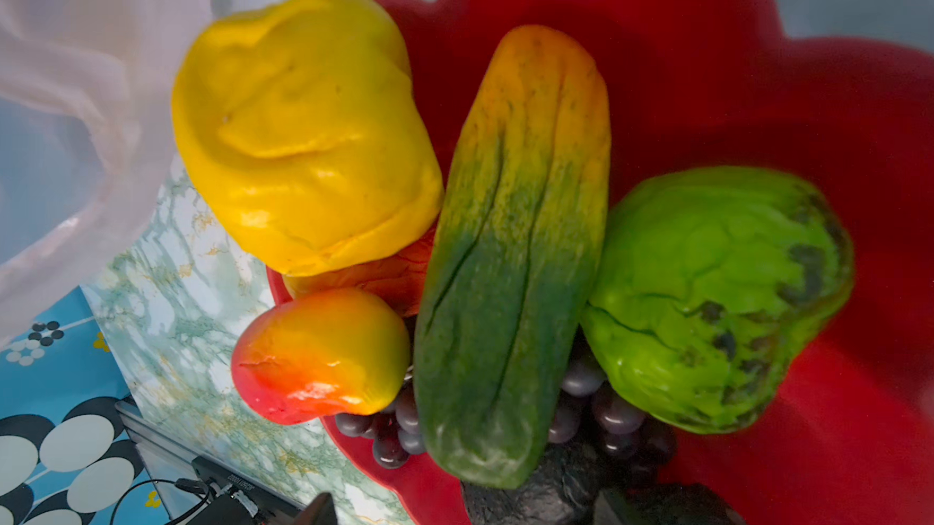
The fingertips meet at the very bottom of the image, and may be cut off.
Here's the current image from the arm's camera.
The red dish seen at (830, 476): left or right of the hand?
Right.
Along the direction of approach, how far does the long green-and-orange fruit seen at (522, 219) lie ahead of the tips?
1.1 inches.
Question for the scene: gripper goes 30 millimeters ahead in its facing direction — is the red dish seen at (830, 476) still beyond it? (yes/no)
No.
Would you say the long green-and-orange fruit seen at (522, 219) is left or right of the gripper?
Right.
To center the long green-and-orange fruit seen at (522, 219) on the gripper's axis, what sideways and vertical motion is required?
0.6 inches to the right, 2.6 inches up.
